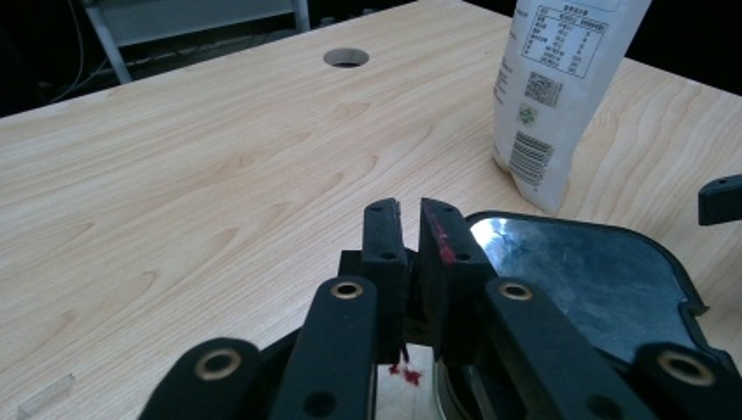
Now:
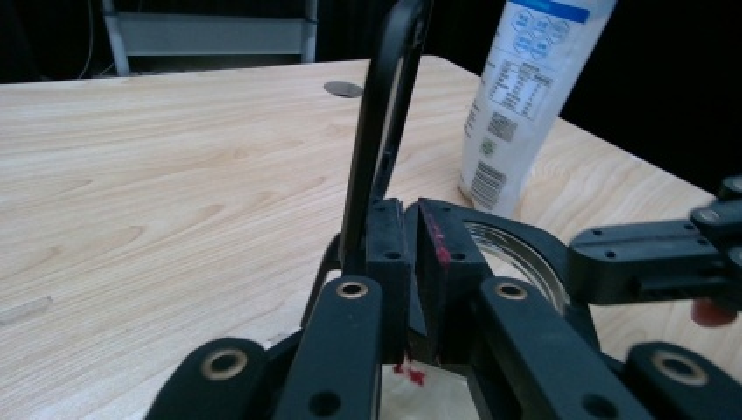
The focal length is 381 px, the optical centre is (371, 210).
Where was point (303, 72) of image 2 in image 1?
[298, 45]
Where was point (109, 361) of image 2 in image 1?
out of view
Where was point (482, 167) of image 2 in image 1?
[521, 138]
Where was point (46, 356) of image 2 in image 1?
out of view
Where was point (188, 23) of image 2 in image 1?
[171, 0]
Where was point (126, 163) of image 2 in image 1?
[127, 195]
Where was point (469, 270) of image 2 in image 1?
on the gripper
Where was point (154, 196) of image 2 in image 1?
[162, 231]
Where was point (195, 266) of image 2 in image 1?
[218, 311]
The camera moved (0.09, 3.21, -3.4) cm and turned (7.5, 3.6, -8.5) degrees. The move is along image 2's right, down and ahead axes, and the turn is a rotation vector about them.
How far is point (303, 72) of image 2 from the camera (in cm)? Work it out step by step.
Match in image 1: (298, 45)
Lens distortion: small
Corrected for the turn = (298, 45) rotated by (-7.5, -3.6, 8.5) degrees = (298, 89)
Shift in y = 89 - 72 = 17 px
Pixels from centre = 89 - 210 = -121 px
Depth = (focal length × move down - pixels from centre × move ahead) / shift = (381 × 3.21 - (-121) × (-3.4)) / 17 = (1223.01 - 411.4) / 17 = 811.61 / 17 = 47.7 cm
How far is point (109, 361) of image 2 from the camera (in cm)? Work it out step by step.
Match in image 1: out of view, so can't triangulate
Estimated depth ≈ 17.1 cm
